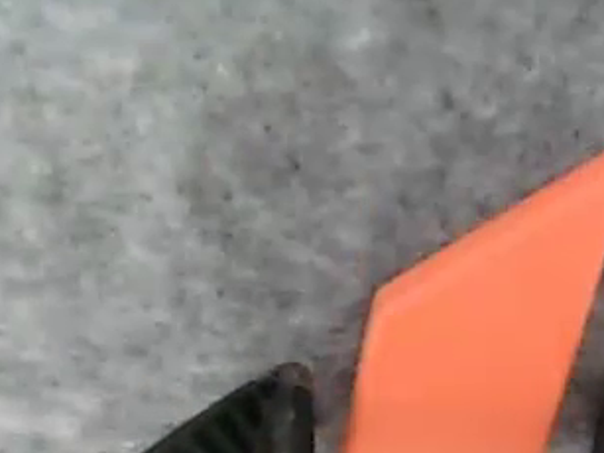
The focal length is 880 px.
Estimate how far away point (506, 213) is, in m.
0.112
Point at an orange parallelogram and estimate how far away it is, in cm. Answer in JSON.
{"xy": [473, 331], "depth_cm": 11.2}
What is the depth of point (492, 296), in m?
0.111
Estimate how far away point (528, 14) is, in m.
0.107
